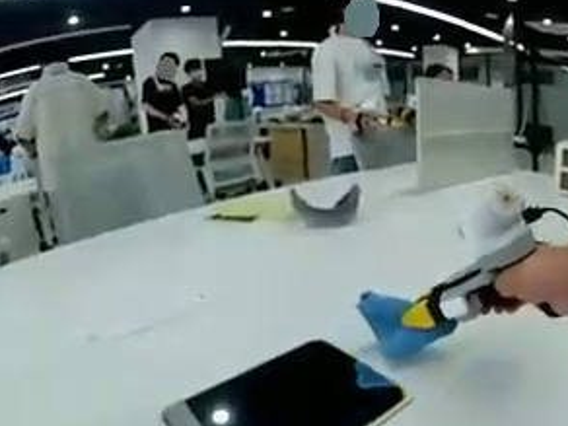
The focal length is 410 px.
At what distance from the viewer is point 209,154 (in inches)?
128.75

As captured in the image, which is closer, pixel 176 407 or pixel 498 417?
pixel 498 417

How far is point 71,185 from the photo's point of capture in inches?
43.93

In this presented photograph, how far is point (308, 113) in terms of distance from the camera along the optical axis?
5.50 m

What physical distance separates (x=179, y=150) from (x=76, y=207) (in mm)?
391

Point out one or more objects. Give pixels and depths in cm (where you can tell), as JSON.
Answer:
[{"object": "flat rectangular mirror", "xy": [286, 419]}, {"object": "blue cloth", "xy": [399, 325], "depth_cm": 46.8}]

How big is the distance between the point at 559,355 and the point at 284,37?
6421mm

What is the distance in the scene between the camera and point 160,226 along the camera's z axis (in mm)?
1116

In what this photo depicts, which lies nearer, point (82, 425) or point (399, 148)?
point (82, 425)

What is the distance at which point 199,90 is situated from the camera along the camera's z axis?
4.18 metres

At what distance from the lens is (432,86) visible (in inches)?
48.49

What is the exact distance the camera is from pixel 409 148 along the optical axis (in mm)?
1907

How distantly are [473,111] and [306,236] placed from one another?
0.93 meters

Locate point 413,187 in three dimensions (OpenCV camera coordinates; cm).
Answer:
(43.7, -9.7, 136.5)

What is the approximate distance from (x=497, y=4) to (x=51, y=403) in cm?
646.3

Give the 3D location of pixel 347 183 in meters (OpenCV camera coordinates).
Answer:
(0.224, -0.107, 1.470)

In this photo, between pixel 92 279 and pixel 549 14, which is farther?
pixel 549 14

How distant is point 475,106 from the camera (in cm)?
142.1
